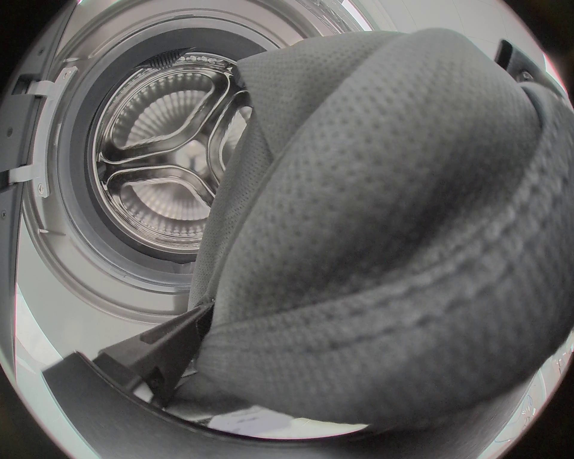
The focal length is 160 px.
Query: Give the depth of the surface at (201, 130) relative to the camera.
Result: 319 millimeters
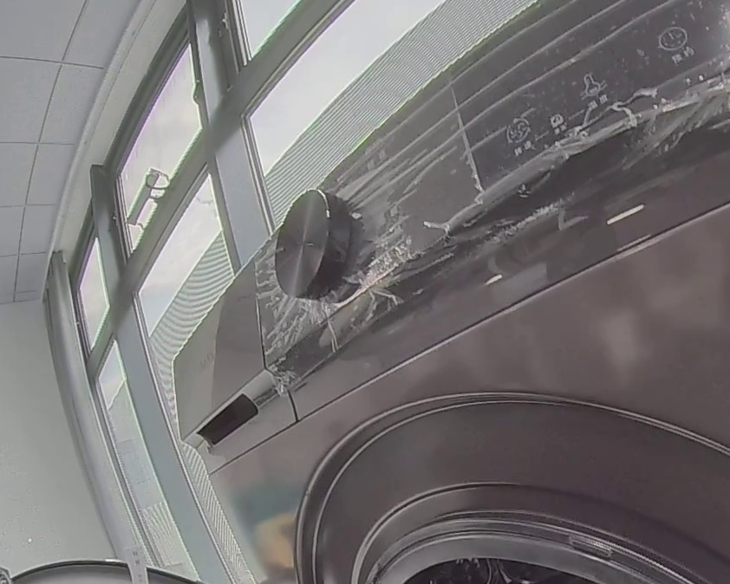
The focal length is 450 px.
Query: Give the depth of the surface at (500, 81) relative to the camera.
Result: 187 millimeters
